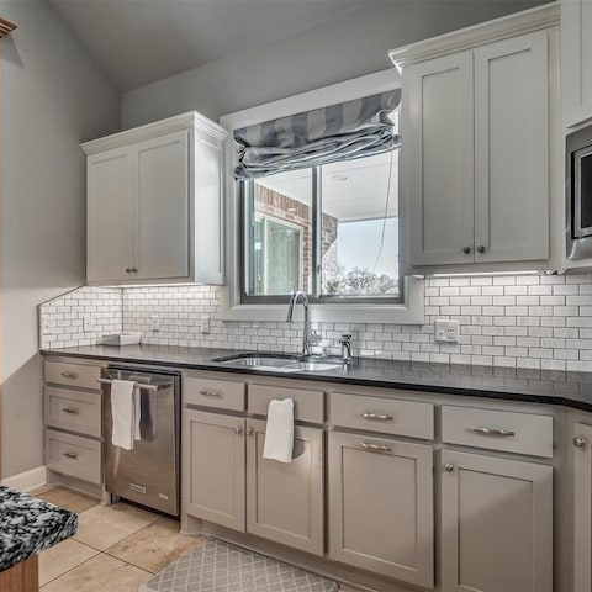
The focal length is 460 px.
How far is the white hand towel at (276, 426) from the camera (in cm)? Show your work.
Opposite edges: (286, 398), (279, 462)
Actual size ≈ 29.2 cm
Size in pixels = √((286 - 279)² + (462 - 398)²) = 64 px
Distance = focal length × actual size / size in pixels = 460 × 29.2 / 64 = 209.9 cm
